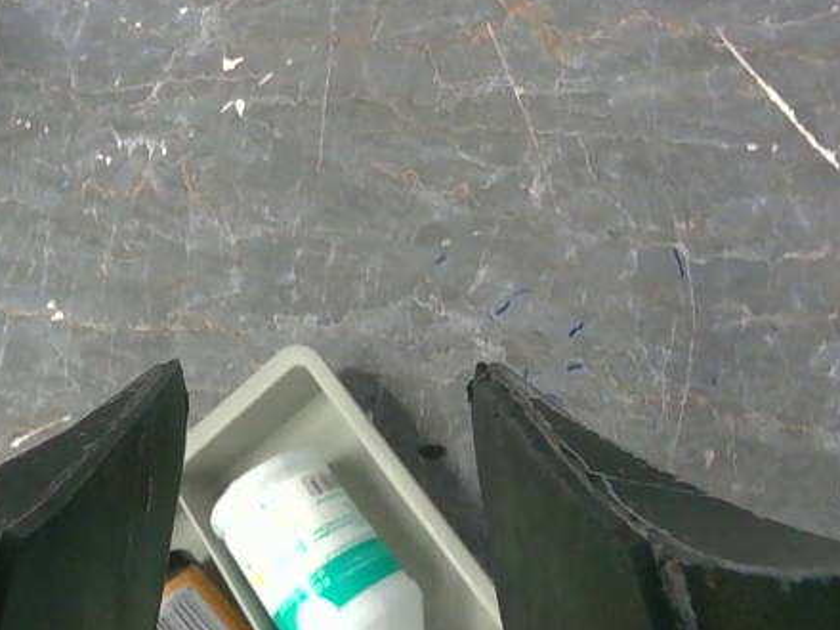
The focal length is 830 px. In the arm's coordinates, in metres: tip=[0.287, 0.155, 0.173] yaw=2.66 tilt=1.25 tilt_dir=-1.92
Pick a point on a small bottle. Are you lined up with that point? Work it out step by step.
Small bottle: pixel (342, 598)
Where the gripper would land if lowered straight down: (493, 474)
Error right in the picture ≈ -0.040 m
Error up in the picture ≈ -0.041 m
Picture right, in the arm's axes = (cos(yaw), sin(yaw)) = (cos(2.66), sin(2.66)) = (-0.886, 0.463)
Picture up, in the arm's axes = (-sin(yaw), cos(yaw)) = (-0.463, -0.886)
Move = error right · picture right + error up · picture up = -0.040 · (-0.886, 0.463) + (-0.041) · (-0.463, -0.886) = (0.054, 0.018) m
Target = tip + move = (0.287, 0.155) + (0.054, 0.018) = (0.341, 0.173) m
Distance to move = √(0.054² + 0.018²) = 0.057 m
Lined up (within 0.02 m)? 0.057 ≥ 0.02, so no
